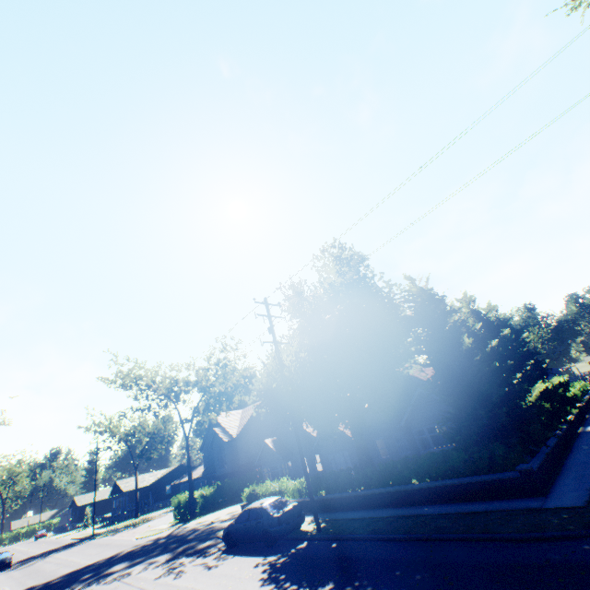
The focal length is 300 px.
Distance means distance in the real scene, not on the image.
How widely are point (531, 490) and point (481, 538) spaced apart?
3.52 metres

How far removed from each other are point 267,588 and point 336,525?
5031mm

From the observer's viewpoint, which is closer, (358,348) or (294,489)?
(358,348)

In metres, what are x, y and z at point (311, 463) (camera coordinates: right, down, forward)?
(1.67, 17.41, 30.53)

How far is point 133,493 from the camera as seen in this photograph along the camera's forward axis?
219 feet

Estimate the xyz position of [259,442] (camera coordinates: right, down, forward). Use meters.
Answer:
(-5.13, 21.25, 42.62)

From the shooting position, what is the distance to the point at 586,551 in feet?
21.4

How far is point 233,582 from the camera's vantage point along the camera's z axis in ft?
34.4

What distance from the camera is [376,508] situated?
14.2 metres

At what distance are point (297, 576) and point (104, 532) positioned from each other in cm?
4616

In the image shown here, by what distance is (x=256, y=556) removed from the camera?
12602mm

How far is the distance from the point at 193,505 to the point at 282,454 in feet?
33.6

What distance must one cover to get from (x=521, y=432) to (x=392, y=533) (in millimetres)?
7152

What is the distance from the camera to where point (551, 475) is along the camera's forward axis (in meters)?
11.7

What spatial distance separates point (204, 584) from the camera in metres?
11.1

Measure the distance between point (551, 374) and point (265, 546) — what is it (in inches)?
3561

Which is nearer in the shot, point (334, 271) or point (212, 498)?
point (334, 271)

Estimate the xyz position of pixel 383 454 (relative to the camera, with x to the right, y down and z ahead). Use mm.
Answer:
(10567, 19086, 35406)

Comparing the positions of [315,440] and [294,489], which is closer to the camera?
[294,489]

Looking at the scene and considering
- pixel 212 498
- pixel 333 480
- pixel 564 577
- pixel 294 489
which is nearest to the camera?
pixel 564 577

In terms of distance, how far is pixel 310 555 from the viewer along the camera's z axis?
10984 millimetres

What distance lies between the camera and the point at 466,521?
974cm

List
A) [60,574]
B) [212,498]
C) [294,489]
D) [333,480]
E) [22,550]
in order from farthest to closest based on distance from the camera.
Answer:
[22,550] > [212,498] > [60,574] > [294,489] > [333,480]
